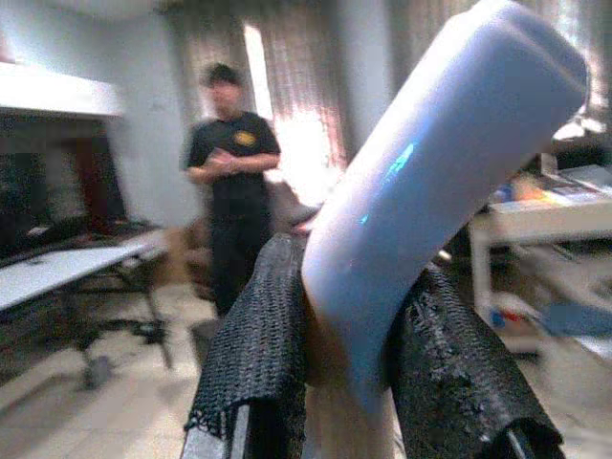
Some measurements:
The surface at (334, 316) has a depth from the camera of 0.074 m.
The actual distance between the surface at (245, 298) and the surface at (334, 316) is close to 0.017 m.
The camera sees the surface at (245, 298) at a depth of 0.074 m.
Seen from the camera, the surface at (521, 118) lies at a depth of 0.064 m.
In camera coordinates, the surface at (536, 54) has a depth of 0.062 m.
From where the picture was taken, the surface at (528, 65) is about 0.062 m away.
